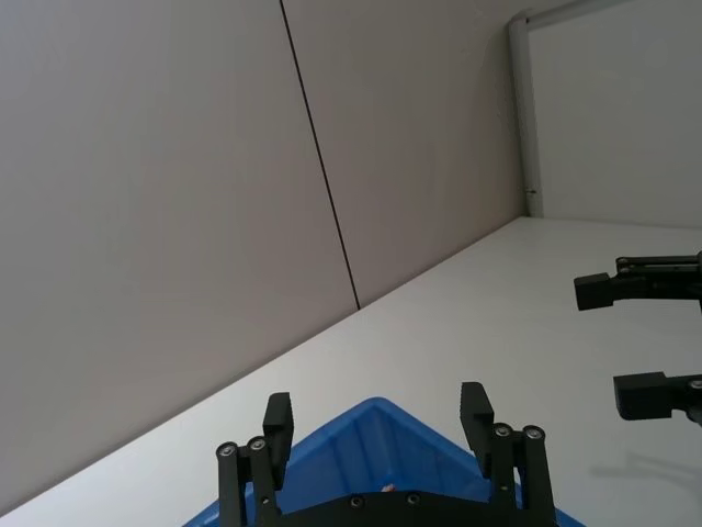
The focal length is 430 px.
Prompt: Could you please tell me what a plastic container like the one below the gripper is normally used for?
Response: It is normally used for holding or storing items.

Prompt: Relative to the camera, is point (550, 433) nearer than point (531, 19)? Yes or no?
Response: yes

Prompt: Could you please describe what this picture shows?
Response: A black gripper is held over a blue plastic container on a white surface beside a pale wall, with another pair of black gripper fingers at the right.

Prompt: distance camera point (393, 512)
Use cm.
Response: About 11.4 centimeters.

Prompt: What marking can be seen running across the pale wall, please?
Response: A thin, dark, straight line.

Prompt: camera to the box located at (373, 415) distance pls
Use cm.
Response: I'd say 31.5 centimeters.

